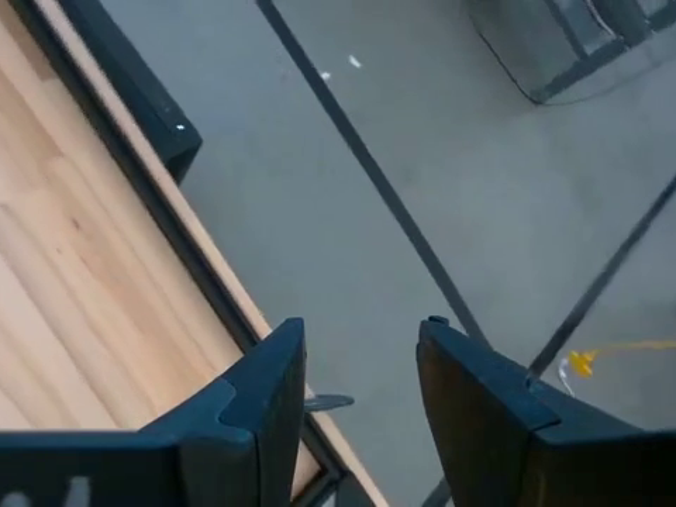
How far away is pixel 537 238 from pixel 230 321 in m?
1.92

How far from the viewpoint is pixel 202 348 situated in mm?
456

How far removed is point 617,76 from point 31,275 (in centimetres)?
336.3

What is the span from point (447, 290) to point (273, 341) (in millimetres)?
1717

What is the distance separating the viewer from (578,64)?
218.7 cm

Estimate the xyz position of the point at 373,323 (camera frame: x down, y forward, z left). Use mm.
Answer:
(235, 1549, -119)

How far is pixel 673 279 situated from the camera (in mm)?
2593

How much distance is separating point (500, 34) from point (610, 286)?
4.536 feet

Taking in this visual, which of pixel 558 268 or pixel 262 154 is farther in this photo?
pixel 558 268

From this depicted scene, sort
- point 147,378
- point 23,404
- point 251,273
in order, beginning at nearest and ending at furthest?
1. point 23,404
2. point 147,378
3. point 251,273

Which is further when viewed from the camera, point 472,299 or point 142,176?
point 472,299

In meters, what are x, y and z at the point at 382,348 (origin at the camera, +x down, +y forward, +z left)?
(0.320, 1.543, -0.147)

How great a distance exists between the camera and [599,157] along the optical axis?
2.52m

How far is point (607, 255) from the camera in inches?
92.18

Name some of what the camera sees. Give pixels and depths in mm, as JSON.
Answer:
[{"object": "grey floor", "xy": [440, 185], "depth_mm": 1875}]

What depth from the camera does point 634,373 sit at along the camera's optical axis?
7.321ft

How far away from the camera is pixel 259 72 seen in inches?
62.14

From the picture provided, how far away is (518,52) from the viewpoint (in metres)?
2.40
